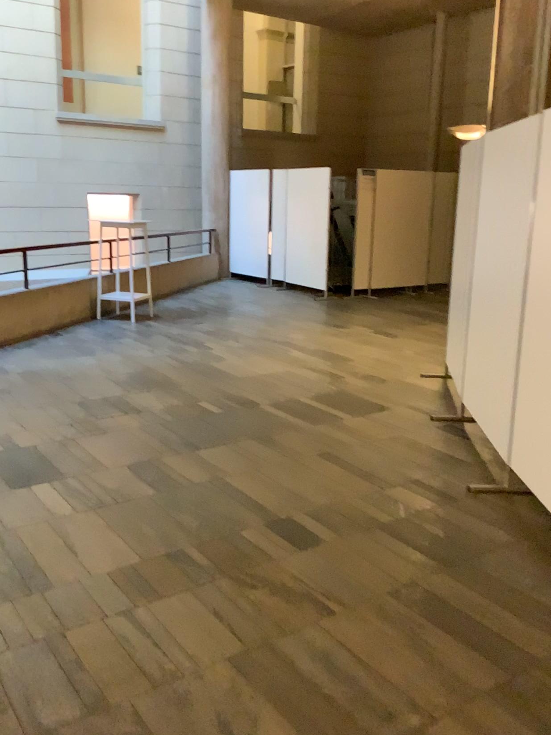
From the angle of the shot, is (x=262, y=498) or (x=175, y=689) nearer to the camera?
(x=175, y=689)

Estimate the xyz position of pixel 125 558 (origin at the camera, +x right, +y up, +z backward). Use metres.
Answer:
(-0.63, -0.81, -3.03)

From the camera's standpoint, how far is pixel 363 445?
4439 mm

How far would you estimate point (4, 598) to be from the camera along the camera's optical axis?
2.72 m

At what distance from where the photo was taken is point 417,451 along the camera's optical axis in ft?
14.3

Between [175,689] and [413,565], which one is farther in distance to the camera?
[413,565]

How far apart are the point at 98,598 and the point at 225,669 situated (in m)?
0.65

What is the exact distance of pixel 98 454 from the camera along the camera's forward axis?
4.21 meters

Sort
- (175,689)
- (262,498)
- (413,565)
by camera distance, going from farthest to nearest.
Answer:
(262,498) → (413,565) → (175,689)

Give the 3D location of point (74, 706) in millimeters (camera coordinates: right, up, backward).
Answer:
(-603, -1020, -2175)

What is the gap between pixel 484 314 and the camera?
4.31 m

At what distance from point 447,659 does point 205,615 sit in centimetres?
87

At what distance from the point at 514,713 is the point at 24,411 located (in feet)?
12.6

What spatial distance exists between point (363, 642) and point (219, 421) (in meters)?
2.47

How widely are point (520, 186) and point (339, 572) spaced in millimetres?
2096

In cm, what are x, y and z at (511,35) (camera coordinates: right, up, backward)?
(149, 210, -441)

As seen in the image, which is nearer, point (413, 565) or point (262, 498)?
point (413, 565)

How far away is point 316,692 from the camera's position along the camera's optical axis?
225cm

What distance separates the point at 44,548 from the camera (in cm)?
310

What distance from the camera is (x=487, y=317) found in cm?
421

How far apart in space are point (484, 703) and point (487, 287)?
8.51ft

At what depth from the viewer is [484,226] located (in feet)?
14.3

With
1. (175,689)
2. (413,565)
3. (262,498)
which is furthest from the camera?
(262,498)
